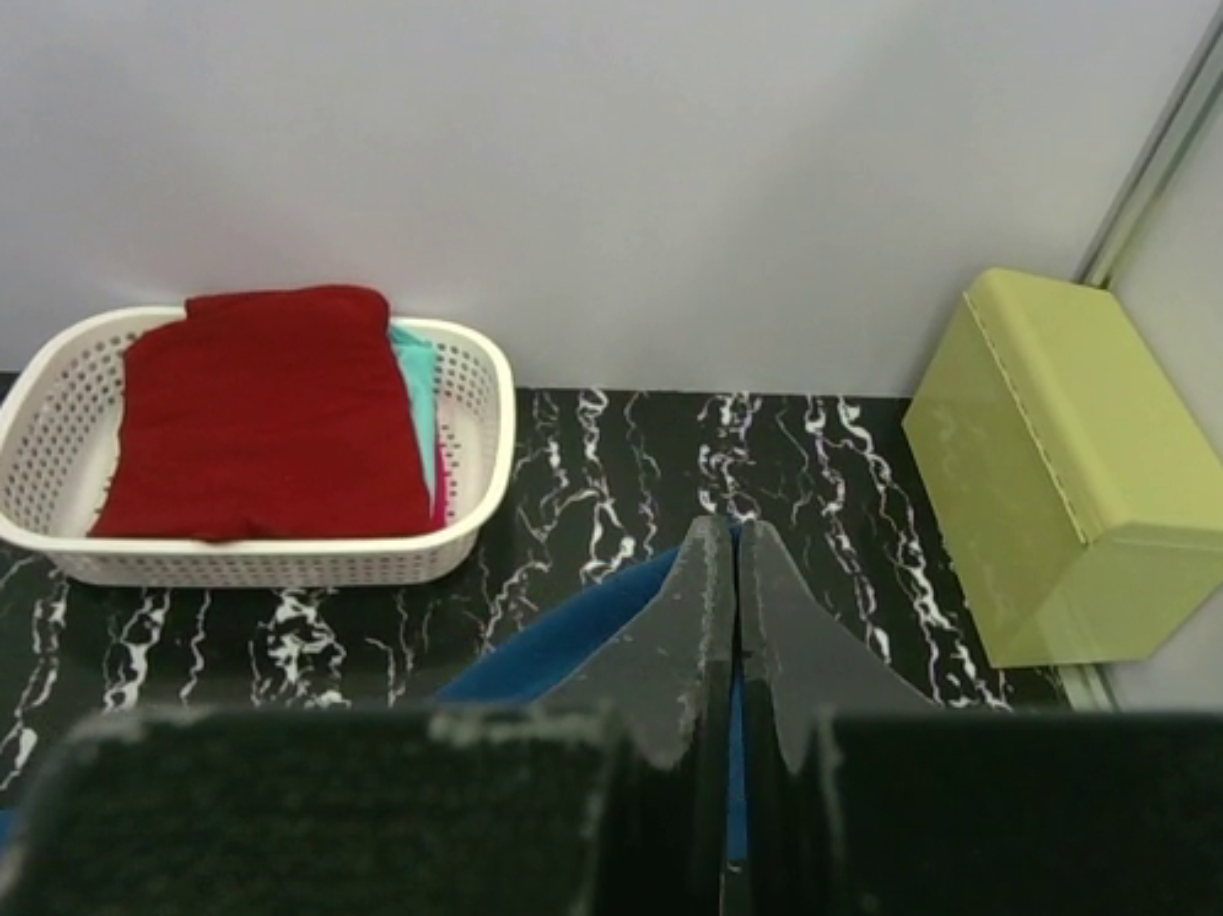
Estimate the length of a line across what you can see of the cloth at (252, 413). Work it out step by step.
Actual size ≈ 21.9 cm
Opposite edges: (123, 417), (408, 410)
Size in the image = √((408 - 123)² + (417 - 410)²) = 285 px
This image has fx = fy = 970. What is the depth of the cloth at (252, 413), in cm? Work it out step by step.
Distance = focal length · actual size / size in the image = 970 · 21.9 / 285 = 74.5 cm
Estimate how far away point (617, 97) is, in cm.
70.7
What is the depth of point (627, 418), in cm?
90.8
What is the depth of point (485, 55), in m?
0.668
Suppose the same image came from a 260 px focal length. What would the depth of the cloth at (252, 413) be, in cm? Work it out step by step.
Distance = focal length · actual size / size in the image = 260 · 21.9 / 285 = 20.0 cm
